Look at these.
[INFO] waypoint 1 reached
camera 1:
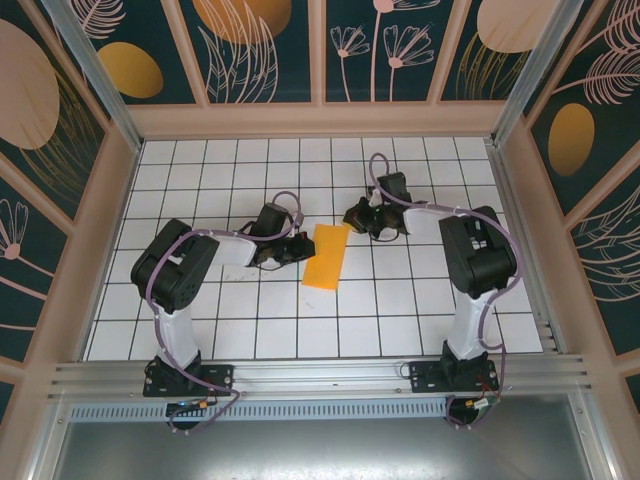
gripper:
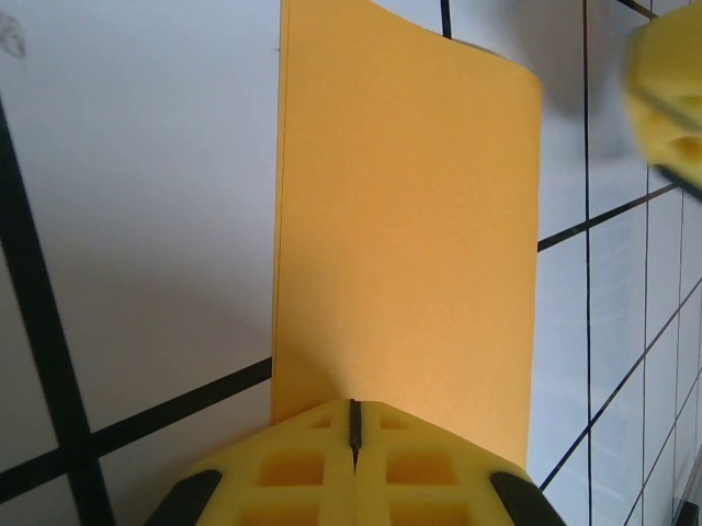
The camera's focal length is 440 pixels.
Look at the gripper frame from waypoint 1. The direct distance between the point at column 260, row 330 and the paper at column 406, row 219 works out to 4.6 cm.
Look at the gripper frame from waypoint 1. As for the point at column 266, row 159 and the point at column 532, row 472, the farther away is the point at column 532, row 472.
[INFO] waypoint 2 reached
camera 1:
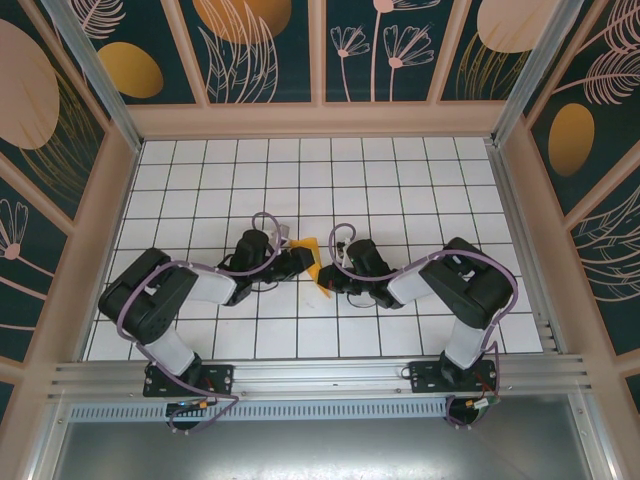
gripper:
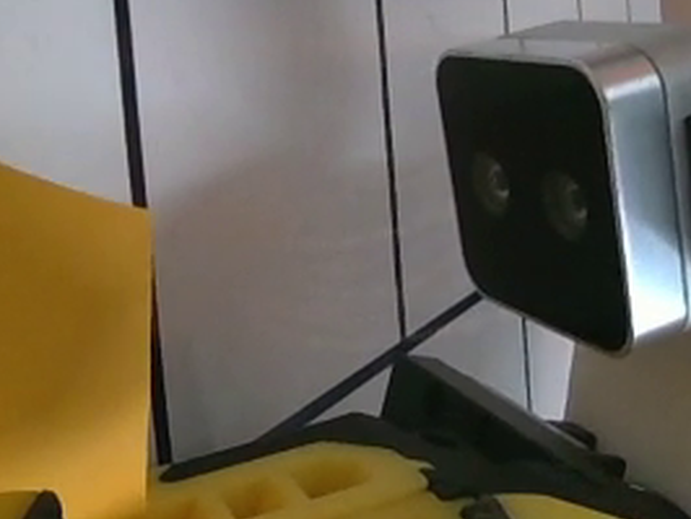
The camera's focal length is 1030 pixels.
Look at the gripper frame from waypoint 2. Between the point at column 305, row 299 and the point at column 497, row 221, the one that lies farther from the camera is the point at column 305, row 299.
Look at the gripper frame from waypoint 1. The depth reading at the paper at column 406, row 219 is 10.7 cm.
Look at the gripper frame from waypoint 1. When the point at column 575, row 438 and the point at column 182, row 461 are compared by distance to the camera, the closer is the point at column 182, row 461.
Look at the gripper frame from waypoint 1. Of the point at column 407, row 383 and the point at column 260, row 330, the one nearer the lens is the point at column 260, row 330.
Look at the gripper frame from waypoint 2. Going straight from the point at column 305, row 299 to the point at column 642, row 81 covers 10.0 cm.
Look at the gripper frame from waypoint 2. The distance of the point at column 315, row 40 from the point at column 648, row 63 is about 9.9 cm.
